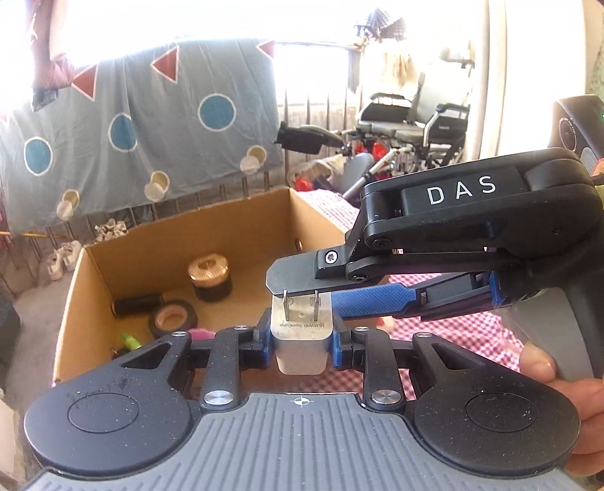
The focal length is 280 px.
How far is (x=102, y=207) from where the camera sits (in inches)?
48.43

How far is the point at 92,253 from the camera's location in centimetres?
28.7

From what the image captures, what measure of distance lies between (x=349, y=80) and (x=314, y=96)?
0.861 ft

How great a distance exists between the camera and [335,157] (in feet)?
5.28

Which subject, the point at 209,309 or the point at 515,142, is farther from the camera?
the point at 515,142

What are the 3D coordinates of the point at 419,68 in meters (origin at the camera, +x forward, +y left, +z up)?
(1.418, -0.735, 1.135)

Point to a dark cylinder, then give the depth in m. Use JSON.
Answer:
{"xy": [138, 304], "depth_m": 0.322}

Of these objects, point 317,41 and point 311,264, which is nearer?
point 311,264

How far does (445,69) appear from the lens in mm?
1175

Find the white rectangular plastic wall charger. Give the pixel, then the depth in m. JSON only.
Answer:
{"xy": [301, 332], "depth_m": 0.110}

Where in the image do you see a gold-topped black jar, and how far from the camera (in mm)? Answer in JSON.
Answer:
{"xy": [210, 277], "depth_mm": 334}

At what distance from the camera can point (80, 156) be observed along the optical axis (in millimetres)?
1046

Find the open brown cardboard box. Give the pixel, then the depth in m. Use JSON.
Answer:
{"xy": [242, 223], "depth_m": 0.371}

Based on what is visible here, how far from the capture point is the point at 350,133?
1348 millimetres

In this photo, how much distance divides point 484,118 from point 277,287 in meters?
1.12

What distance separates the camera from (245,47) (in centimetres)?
117.6

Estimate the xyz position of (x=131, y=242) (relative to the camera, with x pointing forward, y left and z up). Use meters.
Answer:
(0.310, 0.214, 0.008)

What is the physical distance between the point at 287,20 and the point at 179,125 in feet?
2.76

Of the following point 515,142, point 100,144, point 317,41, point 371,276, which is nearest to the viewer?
point 371,276

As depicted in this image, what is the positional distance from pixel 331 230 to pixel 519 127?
93.6 centimetres

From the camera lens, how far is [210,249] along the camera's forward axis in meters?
0.37

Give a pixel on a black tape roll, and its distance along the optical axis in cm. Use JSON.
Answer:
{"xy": [173, 316], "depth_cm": 31.9}
